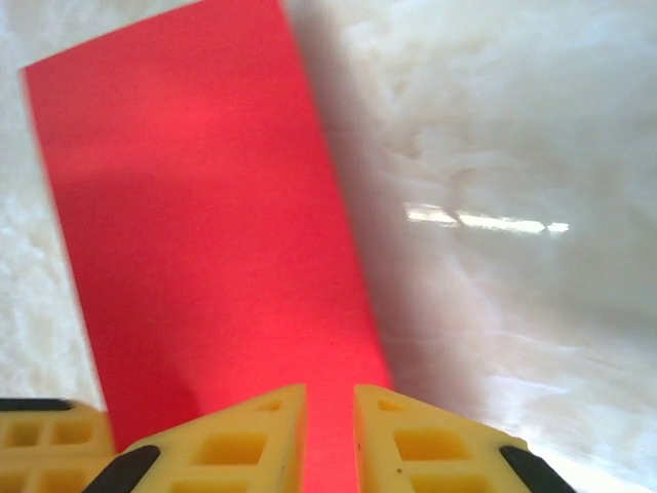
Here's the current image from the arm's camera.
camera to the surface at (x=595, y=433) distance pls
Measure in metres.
0.110m

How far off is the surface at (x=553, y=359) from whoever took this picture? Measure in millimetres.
113mm

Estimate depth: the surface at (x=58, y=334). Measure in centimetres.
28.0cm

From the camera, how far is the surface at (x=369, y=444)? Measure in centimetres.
6.6cm

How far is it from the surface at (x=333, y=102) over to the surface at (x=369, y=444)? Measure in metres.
0.113m

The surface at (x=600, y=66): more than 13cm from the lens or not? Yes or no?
No

